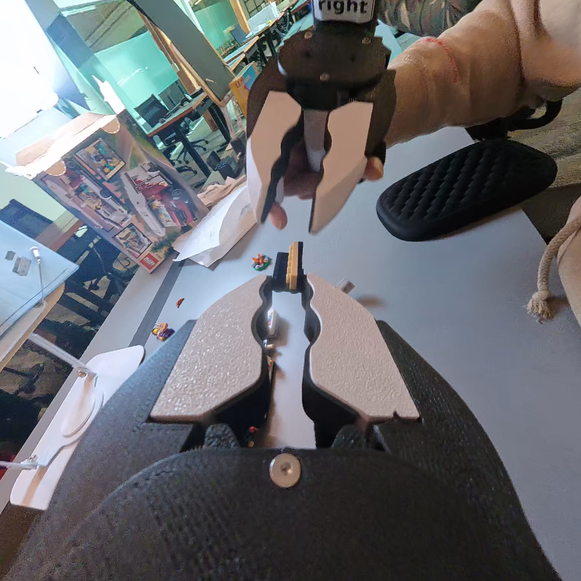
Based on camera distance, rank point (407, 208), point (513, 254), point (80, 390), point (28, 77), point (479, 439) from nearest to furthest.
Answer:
point (479, 439)
point (513, 254)
point (407, 208)
point (80, 390)
point (28, 77)

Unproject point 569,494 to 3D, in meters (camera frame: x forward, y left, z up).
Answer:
(0.155, -0.169, -0.124)

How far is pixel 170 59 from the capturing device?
4291 millimetres

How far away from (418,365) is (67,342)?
93.98 inches

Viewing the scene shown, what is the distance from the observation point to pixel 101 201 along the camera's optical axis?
521 millimetres

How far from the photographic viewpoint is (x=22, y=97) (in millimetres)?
523

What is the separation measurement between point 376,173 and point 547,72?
0.240 metres

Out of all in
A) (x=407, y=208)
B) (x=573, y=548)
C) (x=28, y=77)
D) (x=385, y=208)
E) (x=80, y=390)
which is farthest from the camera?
(x=28, y=77)

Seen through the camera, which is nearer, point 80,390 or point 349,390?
point 349,390

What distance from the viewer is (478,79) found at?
257 millimetres

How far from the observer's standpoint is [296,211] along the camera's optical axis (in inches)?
19.57

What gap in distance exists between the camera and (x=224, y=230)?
0.491 m

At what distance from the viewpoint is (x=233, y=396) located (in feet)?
0.219

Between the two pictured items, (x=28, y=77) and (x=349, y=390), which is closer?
(x=349, y=390)

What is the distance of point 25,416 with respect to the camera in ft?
5.353

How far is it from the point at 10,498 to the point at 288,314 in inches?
18.75

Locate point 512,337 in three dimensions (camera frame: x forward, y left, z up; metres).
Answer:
(0.218, -0.187, -0.040)

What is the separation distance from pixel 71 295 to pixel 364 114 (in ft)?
8.586

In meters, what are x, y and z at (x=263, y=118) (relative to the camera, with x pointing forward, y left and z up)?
(0.170, 0.018, 0.113)

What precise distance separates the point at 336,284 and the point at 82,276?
7.483ft

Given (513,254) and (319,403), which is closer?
(319,403)

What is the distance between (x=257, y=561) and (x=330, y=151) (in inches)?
6.98

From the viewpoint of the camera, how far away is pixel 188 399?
6.6 centimetres
